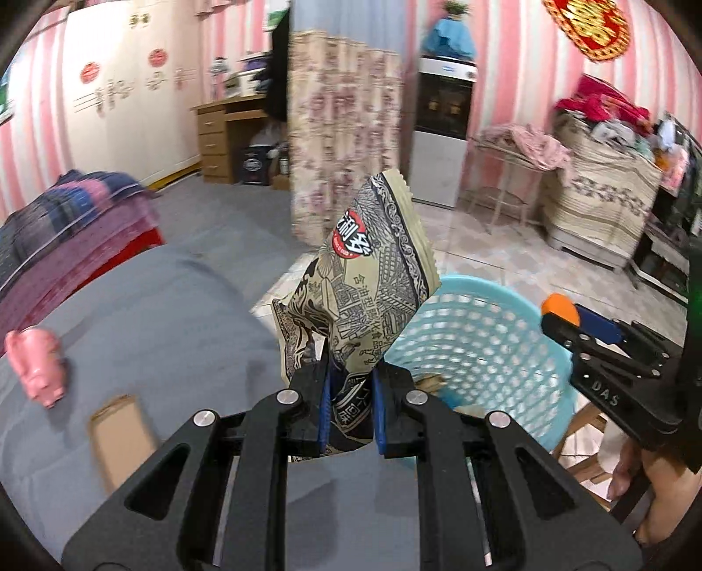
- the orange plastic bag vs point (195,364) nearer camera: not in view
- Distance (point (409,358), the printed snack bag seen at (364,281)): 0.336 metres
